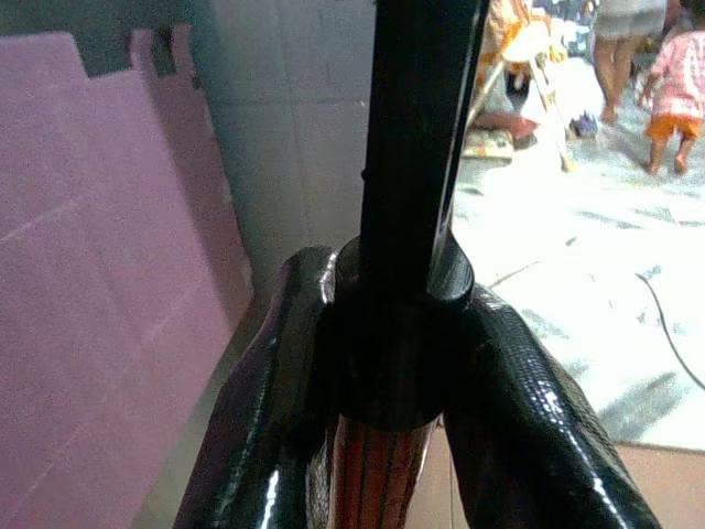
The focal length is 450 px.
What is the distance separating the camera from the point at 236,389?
0.205 ft

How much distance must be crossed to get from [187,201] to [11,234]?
0.247 m

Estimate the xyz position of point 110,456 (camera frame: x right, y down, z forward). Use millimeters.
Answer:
(-230, 184, 417)

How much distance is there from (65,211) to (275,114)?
0.420 metres

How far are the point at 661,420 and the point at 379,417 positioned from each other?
1.227 metres

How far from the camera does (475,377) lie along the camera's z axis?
67 mm

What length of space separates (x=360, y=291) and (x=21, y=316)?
362 millimetres

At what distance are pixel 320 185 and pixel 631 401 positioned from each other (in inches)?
36.01

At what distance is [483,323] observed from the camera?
0.071 metres

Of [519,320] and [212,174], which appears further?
[212,174]

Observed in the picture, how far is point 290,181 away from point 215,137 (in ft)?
0.567

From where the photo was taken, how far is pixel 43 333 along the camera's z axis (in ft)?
1.144

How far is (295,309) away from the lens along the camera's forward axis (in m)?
0.073

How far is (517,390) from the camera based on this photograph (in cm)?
6.0

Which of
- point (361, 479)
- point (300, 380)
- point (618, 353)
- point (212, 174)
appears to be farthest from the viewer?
point (618, 353)

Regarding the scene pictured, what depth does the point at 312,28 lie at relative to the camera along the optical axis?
0.646 m

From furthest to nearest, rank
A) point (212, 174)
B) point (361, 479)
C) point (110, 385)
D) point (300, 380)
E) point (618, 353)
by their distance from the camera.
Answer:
1. point (618, 353)
2. point (212, 174)
3. point (110, 385)
4. point (361, 479)
5. point (300, 380)

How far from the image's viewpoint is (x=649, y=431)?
100.8 centimetres

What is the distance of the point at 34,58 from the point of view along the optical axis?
34.7 centimetres

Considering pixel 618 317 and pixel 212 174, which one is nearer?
pixel 212 174

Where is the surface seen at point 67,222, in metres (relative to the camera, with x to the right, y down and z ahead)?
(-0.242, -0.032, 0.374)

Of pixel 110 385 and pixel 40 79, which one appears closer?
pixel 40 79

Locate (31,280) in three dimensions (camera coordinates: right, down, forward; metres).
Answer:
(-0.247, 0.015, 0.340)
